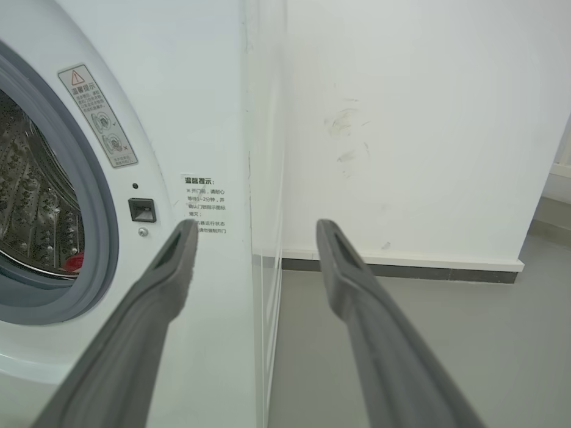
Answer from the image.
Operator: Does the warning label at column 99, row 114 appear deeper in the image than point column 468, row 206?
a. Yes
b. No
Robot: b. No
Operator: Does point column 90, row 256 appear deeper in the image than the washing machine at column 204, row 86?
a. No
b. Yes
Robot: b. Yes
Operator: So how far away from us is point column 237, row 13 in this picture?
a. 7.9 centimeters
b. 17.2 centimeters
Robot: b. 17.2 centimeters
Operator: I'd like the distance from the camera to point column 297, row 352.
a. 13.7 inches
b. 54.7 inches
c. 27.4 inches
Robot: c. 27.4 inches
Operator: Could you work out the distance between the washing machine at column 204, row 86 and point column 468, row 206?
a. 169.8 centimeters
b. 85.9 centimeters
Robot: b. 85.9 centimeters
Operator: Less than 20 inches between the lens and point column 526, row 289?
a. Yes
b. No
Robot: b. No
